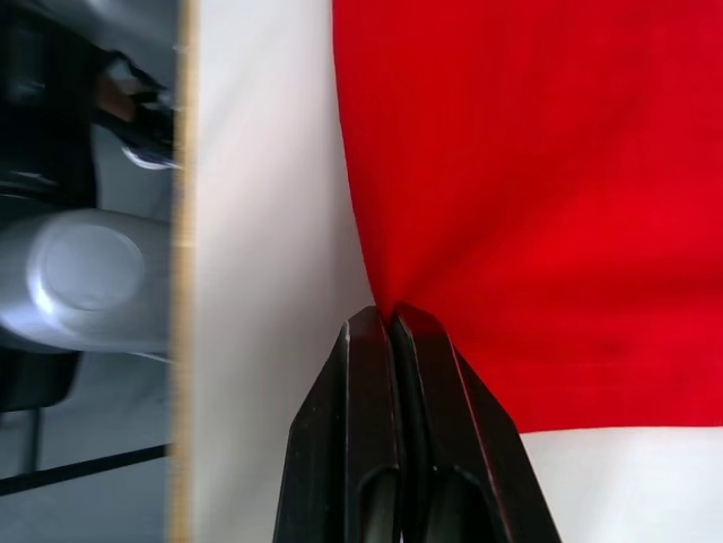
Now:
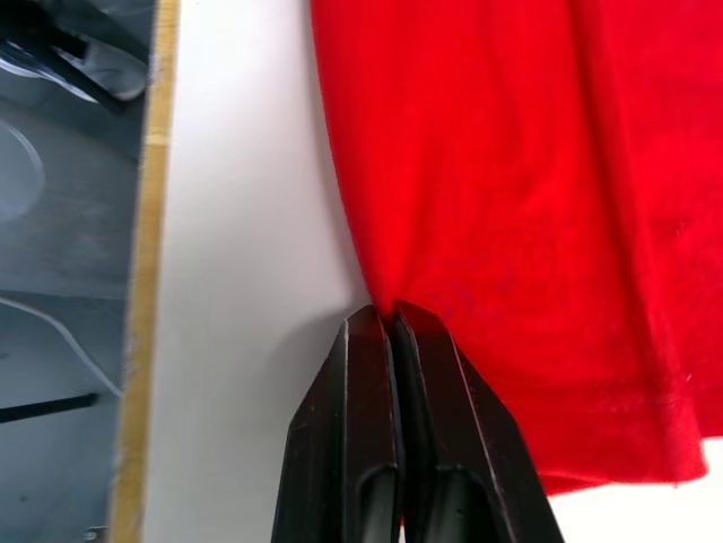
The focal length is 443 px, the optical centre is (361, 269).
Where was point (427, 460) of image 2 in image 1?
on the gripper
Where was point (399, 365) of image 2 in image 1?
on the gripper
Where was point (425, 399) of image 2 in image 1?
on the gripper
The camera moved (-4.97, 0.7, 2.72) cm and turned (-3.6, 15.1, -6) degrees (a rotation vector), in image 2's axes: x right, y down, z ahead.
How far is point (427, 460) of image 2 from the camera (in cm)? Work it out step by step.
In image 1: it moves with the camera, so can't triangulate
Depth by eye ≈ 5.8 cm
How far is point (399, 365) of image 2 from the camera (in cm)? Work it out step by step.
In image 1: it moves with the camera, so can't triangulate
Depth by eye ≈ 7.3 cm
